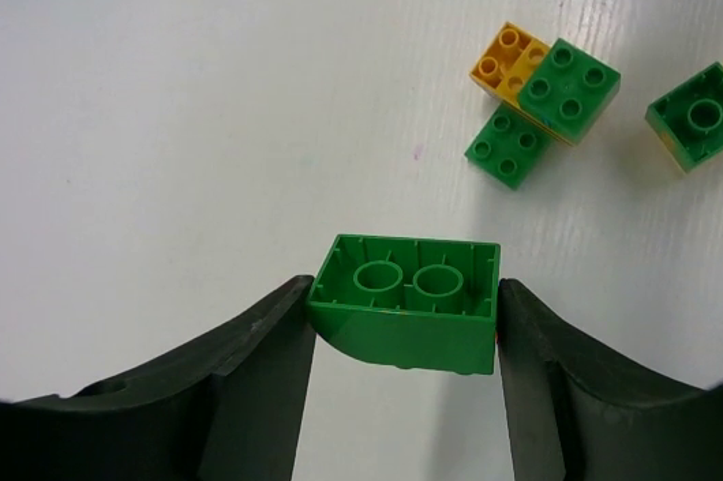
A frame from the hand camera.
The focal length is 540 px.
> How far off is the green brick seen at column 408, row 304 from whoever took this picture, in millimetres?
It's about 136 millimetres away.
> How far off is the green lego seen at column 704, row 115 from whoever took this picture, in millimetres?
It's about 216 millimetres away.
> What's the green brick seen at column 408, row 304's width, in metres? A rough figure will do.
That'd be about 0.05 metres.
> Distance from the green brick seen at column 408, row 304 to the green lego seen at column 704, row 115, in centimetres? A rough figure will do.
It's about 16 centimetres.
